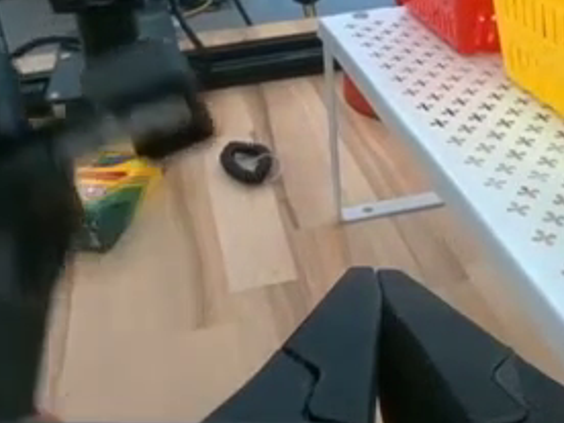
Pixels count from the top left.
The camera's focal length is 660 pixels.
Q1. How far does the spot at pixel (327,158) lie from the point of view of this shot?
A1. 52.0 cm

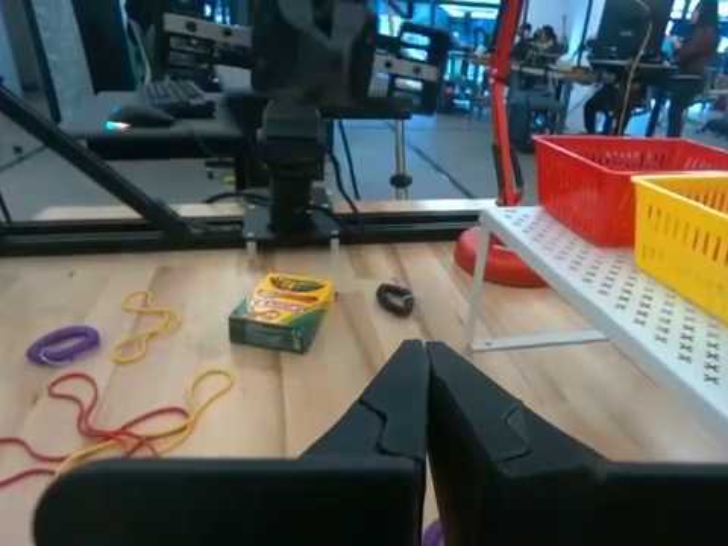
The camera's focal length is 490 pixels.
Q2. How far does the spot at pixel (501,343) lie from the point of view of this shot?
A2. 47.1 cm

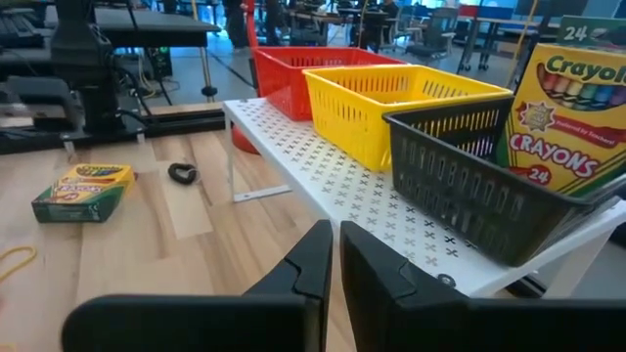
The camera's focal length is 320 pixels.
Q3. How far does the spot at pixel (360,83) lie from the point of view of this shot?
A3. 31.6 cm

